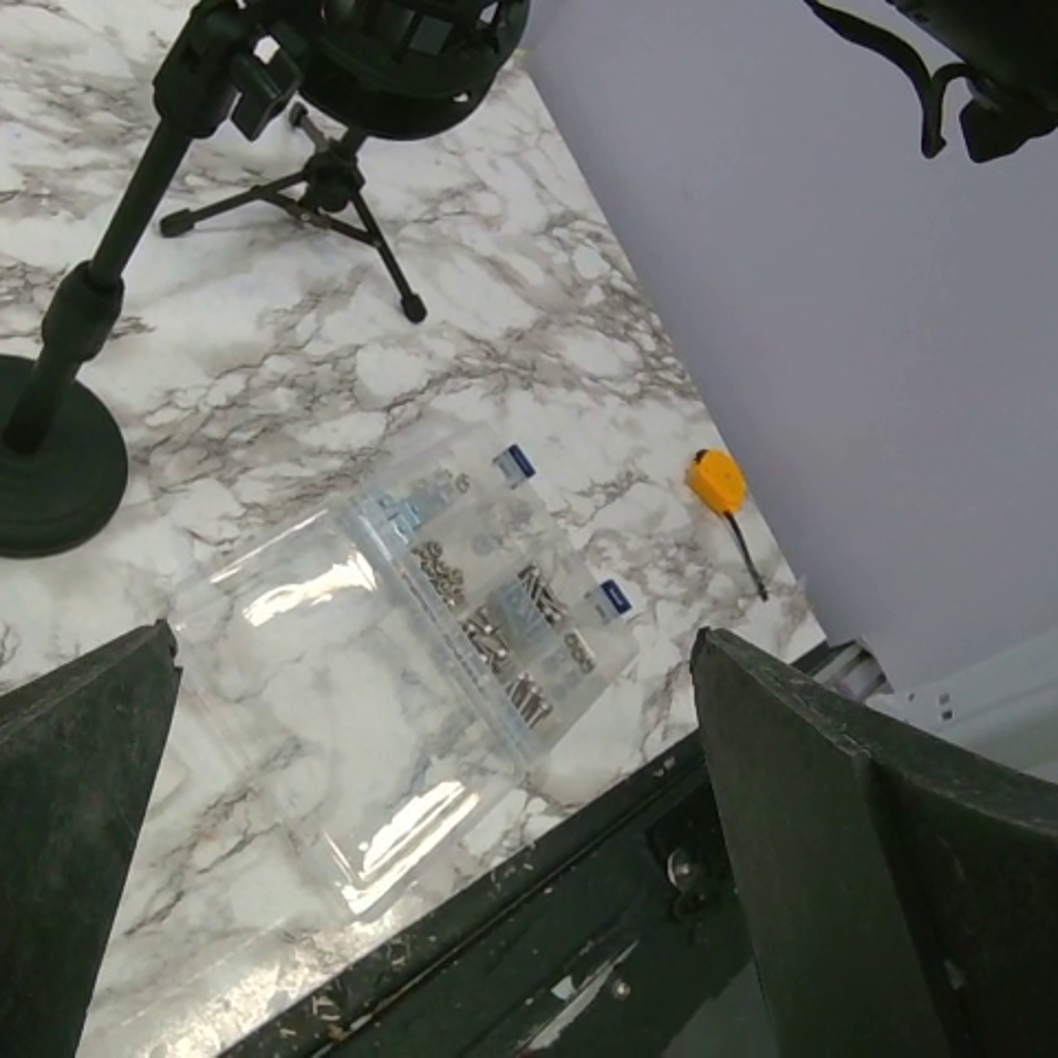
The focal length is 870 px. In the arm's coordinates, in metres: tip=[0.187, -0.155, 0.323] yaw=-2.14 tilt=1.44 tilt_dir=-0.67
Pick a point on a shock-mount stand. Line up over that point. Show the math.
Shock-mount stand: pixel (5, 452)
Going straight down, the gripper lands at: (24, 882)
Gap right in the picture ≈ -0.059 m
Gap up in the picture ≈ 0.189 m
Picture right, in the arm's axes = (cos(yaw), sin(yaw)) = (cos(-2.14), sin(-2.14)) = (-0.539, -0.842)
Picture up, in the arm's axes = (-sin(yaw), cos(yaw)) = (0.842, -0.539)
Move = gap right × picture right + gap up × picture up = -0.059 × (-0.539, -0.842) + 0.189 × (0.842, -0.539) = (0.191, -0.052) m
New position = tip + move = (0.187, -0.155) + (0.191, -0.052) = (0.378, -0.207) m
Length of the move = √(0.191² + (-0.052)²) = 0.198 m
Lined up before moving (within 0.02 m)? 0.198 ≥ 0.02, so no
